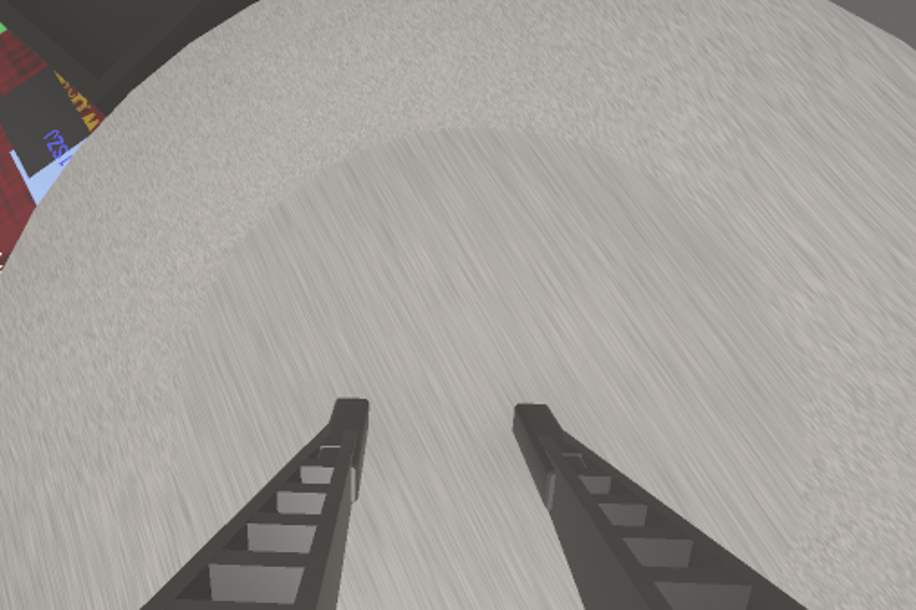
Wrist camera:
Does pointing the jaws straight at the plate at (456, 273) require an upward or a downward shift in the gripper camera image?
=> up
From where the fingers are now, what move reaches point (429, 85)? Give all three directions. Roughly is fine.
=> left by 2 millimetres, up by 81 millimetres, forward by 53 millimetres
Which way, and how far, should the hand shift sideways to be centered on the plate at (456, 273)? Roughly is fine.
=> right by 5 millimetres
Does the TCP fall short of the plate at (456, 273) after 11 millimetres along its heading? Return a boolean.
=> true
